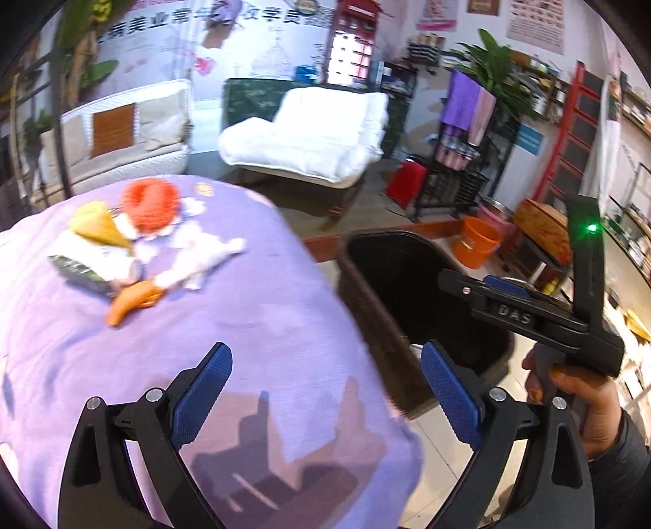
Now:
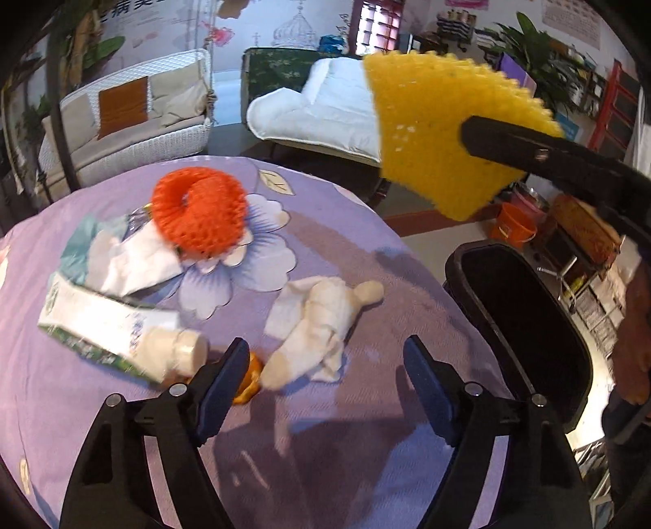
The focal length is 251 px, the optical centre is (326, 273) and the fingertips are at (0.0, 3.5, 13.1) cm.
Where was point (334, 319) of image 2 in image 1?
[202, 257]
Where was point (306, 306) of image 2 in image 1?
[191, 249]
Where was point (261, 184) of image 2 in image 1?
[193, 191]
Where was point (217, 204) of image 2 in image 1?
[159, 199]
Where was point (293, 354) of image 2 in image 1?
[176, 272]
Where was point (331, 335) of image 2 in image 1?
[198, 265]
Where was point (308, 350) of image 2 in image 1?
[183, 270]
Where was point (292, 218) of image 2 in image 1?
[208, 209]
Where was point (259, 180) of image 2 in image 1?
[193, 188]
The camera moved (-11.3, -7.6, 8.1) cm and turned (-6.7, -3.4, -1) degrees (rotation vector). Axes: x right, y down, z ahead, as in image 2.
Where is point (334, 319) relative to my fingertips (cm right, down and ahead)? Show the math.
In image 1: (202, 257)
Lens distortion: too large to triangulate
Depth ≈ 14.9 cm
Right of the camera = (x − centre x) × depth ÷ focal length = (334 − 326) × 14.9 ÷ 251 = 0.5 cm
Down from the camera = (y − centre y) × depth ÷ focal length = (319 − 273) × 14.9 ÷ 251 = 2.7 cm
Offset = (right, down, depth) − fingertips = (0.5, 2.7, 14.9) − (0.0, 3.5, 13.1) = (0.5, -0.8, 1.8) cm
If I closed now, would that point be between the fingertips? no
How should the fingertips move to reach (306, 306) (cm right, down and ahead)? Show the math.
In image 1: (191, 249)
Lens distortion: too large to triangulate
Depth ≈ 15.4 cm
Right of the camera = (x − centre x) × depth ÷ focal length = (306 − 326) × 15.4 ÷ 251 = -1.2 cm
Down from the camera = (y − centre y) × depth ÷ focal length = (306 − 273) × 15.4 ÷ 251 = 2.0 cm
Offset = (right, down, depth) − fingertips = (-1.2, 2.0, 15.4) − (0.0, 3.5, 13.1) = (-1.2, -1.5, 2.3) cm
If I closed now, would that point be between the fingertips? no
